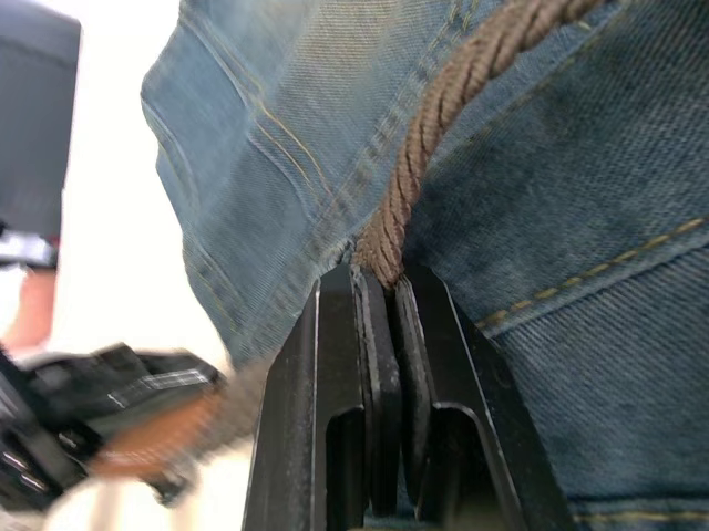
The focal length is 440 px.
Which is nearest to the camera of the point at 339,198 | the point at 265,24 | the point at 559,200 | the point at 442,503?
the point at 442,503

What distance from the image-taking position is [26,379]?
14.8cm

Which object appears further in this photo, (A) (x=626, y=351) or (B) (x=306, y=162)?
(B) (x=306, y=162)

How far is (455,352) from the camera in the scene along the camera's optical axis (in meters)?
0.06

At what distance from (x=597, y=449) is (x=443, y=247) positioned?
48mm

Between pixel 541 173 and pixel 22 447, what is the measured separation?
0.18 m

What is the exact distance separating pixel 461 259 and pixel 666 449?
1.91 inches

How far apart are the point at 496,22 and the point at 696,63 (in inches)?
1.26

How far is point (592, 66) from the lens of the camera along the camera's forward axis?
7.6cm

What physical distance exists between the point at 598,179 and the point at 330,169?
3.20 inches

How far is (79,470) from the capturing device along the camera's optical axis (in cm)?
15.1

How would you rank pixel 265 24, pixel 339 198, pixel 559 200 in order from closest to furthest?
pixel 559 200
pixel 339 198
pixel 265 24

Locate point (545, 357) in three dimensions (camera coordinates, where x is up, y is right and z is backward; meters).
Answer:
(-0.019, 0.037, -0.082)

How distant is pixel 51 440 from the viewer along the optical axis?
5.85 inches

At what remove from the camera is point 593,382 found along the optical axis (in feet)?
0.25

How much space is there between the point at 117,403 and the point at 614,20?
177 mm

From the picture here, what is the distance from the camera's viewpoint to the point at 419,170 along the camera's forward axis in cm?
8.0

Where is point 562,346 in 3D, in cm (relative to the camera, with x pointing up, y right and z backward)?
(-1.6, 3.9, -8.1)

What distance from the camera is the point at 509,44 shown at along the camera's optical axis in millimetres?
68

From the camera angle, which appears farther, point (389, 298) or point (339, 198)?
point (339, 198)

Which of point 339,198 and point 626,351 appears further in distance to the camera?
point 339,198

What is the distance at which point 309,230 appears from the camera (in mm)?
141

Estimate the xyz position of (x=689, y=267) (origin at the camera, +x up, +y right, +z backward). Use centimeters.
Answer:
(-0.1, 5.4, -6.8)
